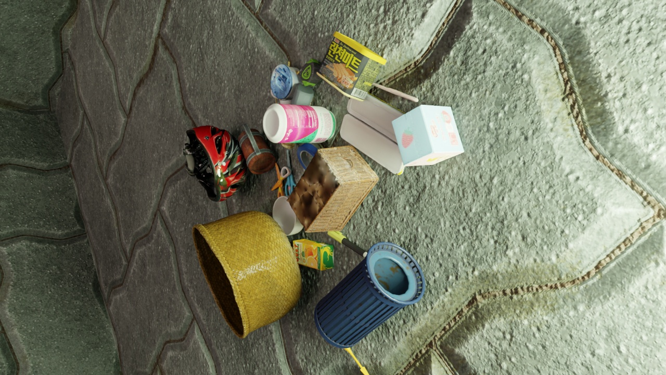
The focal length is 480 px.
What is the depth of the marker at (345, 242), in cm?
113.9
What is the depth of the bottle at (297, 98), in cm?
121.9
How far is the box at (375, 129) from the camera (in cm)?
104.4
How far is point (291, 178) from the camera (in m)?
1.289
